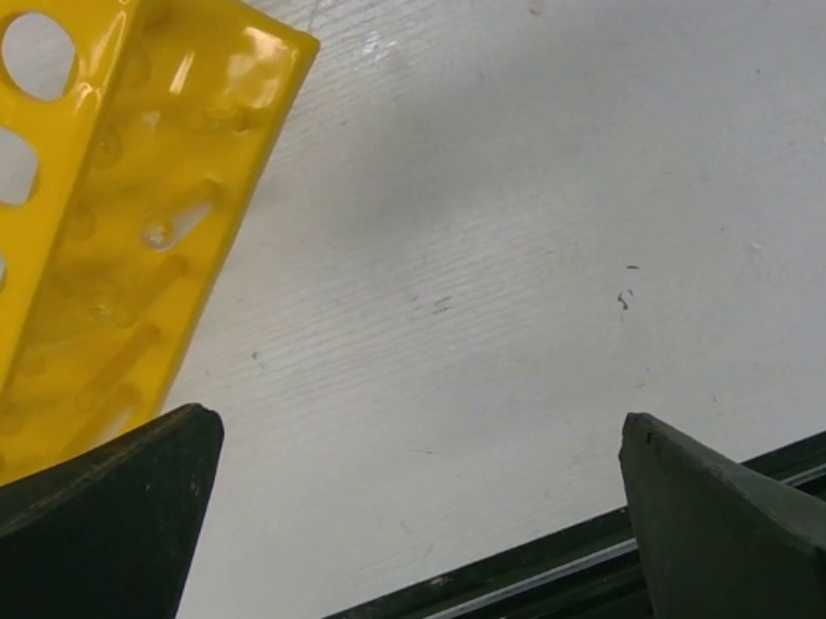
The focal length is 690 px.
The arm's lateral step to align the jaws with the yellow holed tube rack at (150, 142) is 10.7 cm left.
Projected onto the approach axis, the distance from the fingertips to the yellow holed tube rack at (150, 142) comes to 14.2 cm.
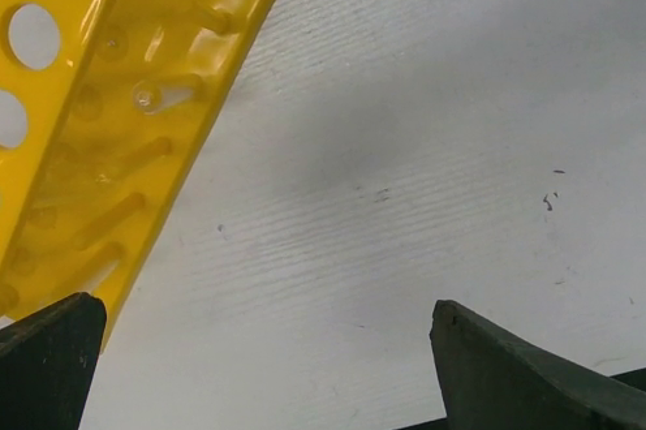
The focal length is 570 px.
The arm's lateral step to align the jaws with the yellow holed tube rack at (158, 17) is 5.4 cm left.
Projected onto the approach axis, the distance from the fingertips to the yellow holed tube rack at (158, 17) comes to 16.3 cm.
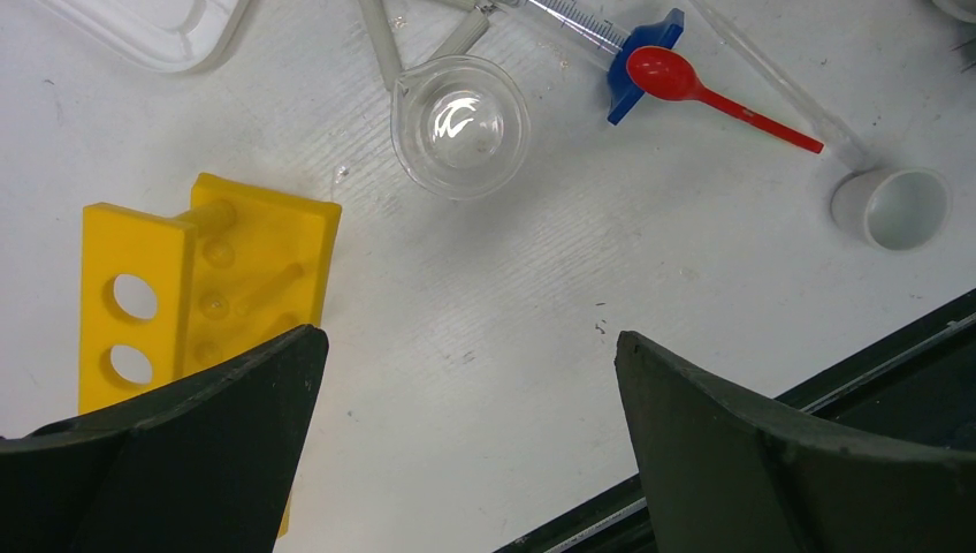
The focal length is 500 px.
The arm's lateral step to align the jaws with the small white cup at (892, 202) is 22.7 cm right.
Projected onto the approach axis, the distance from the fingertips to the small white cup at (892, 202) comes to 12.6 cm.
